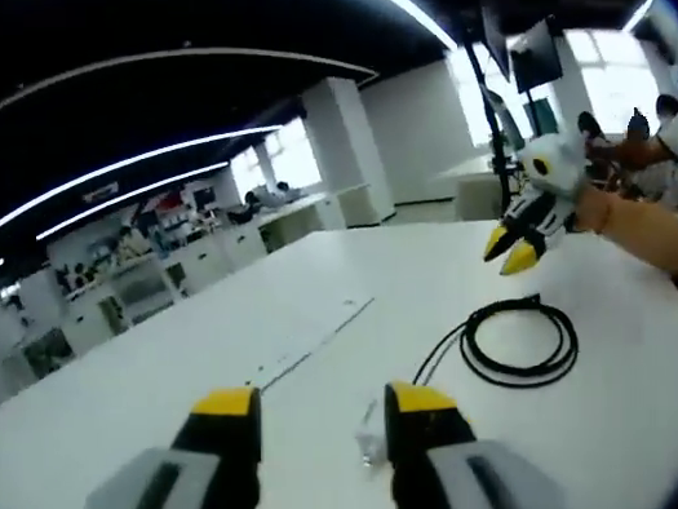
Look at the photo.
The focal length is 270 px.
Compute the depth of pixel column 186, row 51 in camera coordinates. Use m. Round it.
Depth: 1.79 metres.
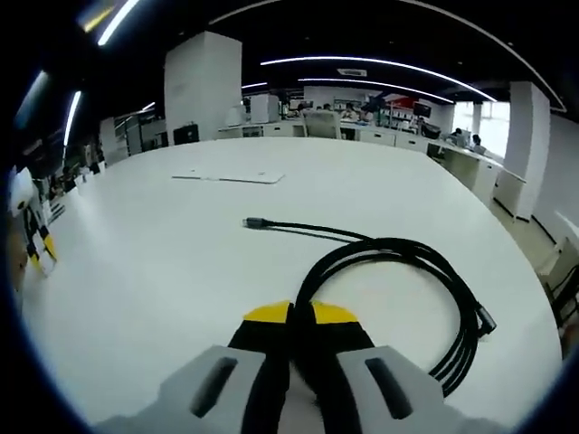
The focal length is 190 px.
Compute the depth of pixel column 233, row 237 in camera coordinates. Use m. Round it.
Depth: 0.20 metres.
